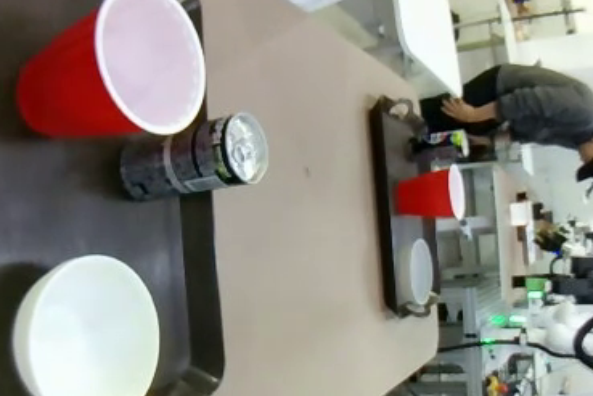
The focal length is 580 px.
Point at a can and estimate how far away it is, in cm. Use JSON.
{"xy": [220, 153], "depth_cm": 43.9}
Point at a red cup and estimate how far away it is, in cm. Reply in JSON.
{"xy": [81, 81], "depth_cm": 31.9}
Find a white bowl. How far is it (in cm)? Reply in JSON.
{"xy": [85, 332], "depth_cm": 37.3}
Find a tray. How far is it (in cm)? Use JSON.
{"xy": [13, 202], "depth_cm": 38.0}
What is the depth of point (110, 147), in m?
0.466
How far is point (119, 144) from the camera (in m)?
0.475
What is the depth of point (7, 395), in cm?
36.6
